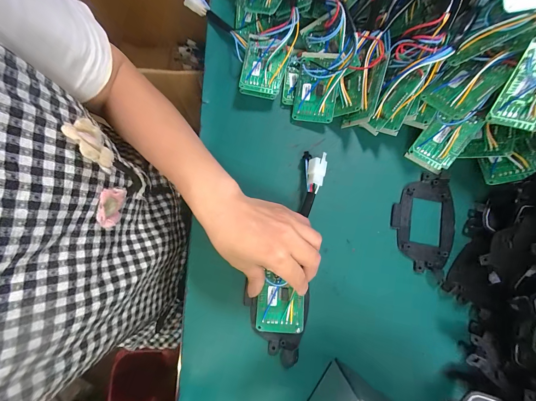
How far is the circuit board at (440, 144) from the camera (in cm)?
28.6
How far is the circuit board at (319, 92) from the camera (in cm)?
30.3
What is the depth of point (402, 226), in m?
0.284
